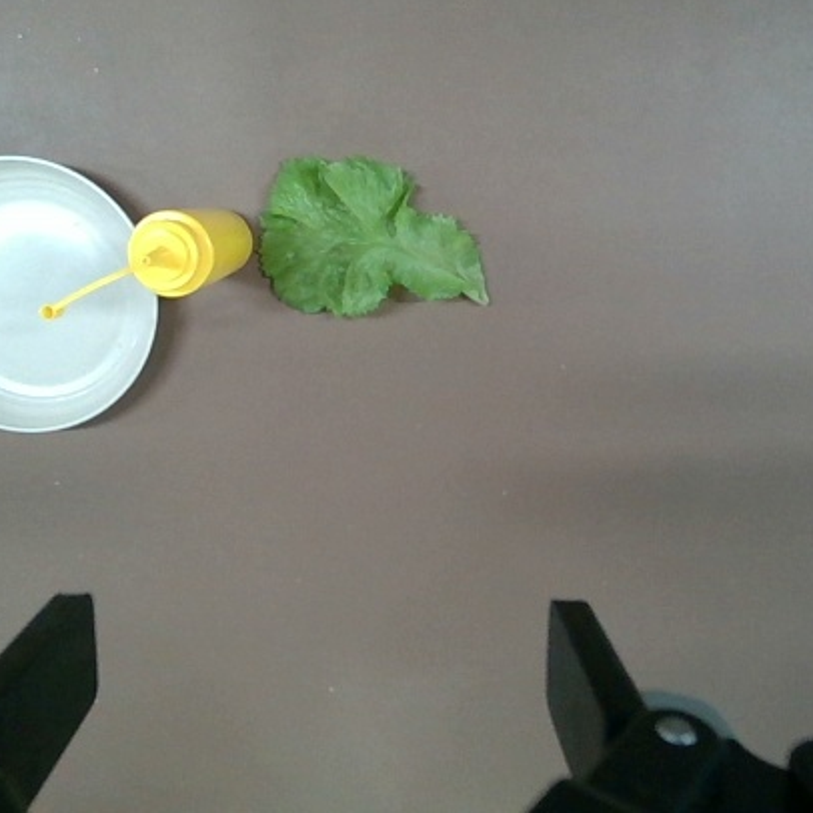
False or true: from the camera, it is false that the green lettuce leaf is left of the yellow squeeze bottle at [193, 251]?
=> True
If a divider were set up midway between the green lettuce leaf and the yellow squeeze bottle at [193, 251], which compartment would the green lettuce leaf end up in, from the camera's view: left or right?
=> Right
